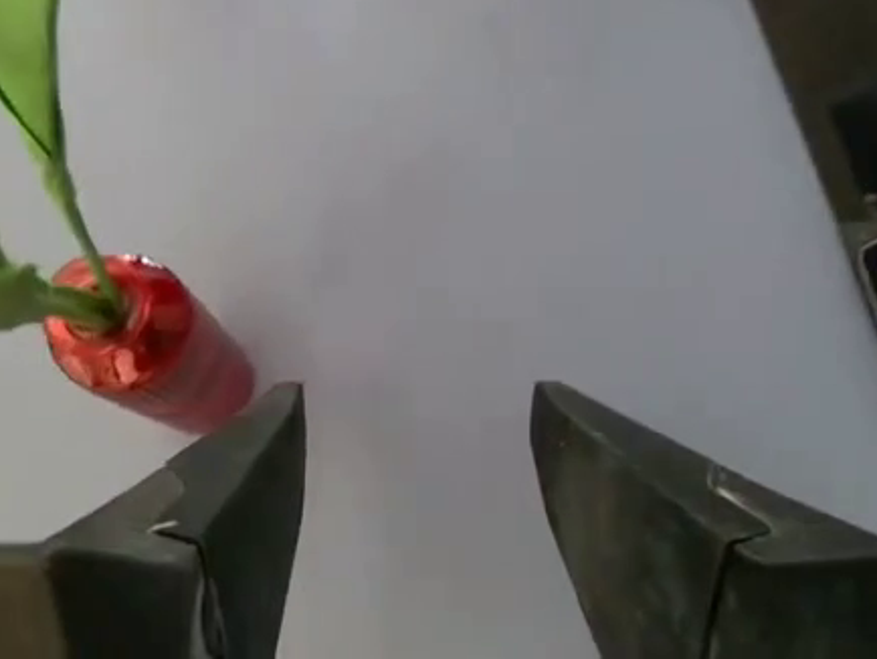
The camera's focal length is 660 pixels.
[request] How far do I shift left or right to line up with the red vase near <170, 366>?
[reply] Approximately 7.5 centimetres to the left.
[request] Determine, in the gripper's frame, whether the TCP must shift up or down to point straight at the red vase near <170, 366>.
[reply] Move the gripper down.
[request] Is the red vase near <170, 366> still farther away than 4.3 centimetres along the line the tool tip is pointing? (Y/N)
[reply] Y.
